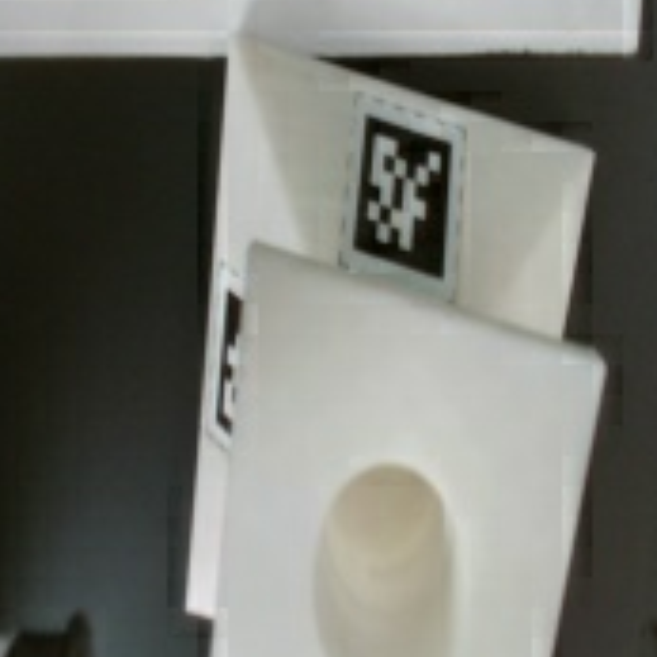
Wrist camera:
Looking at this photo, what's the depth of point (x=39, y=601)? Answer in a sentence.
That's 0.173 m.

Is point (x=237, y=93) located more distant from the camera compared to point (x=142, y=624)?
No

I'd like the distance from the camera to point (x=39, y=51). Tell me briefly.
About 0.150 m.

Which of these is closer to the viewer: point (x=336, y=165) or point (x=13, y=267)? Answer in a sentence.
Pretty sure it's point (x=336, y=165).

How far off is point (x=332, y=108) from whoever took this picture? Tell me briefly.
0.137 m or so.

